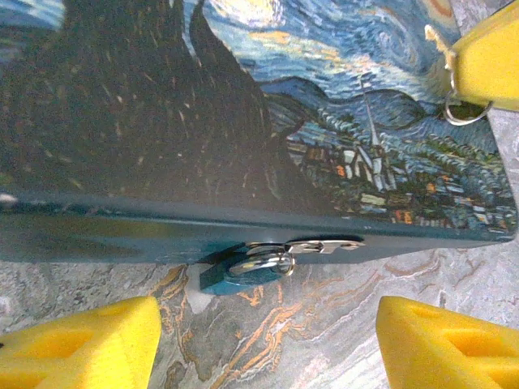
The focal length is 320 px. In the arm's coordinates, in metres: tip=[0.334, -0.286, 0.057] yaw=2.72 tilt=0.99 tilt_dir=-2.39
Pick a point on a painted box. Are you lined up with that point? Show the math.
Painted box: at (244, 106)
Spot straight below the gripper: (212, 318)
Offset right in the image ≈ -0.027 m, ignoring height (the point only appears right of the landing spot because of the viewpoint)
Offset up in the image ≈ 0.037 m
Image right, in the arm's axes = (cos(yaw), sin(yaw)) = (cos(2.72), sin(2.72)) = (-0.912, 0.409)
Image up, in the arm's axes = (-sin(yaw), cos(yaw)) = (-0.409, -0.912)
Move = offset right × image right + offset up × image up = -0.027 × (-0.912, 0.409) + 0.037 × (-0.409, -0.912) = (0.009, -0.045) m
Target = tip + move = (0.334, -0.286) + (0.009, -0.045) = (0.343, -0.331) m
Length of the move = √(0.009² + (-0.045)²) = 0.046 m
Lined up (within 0.02 m)? 0.046 ≥ 0.02, so no
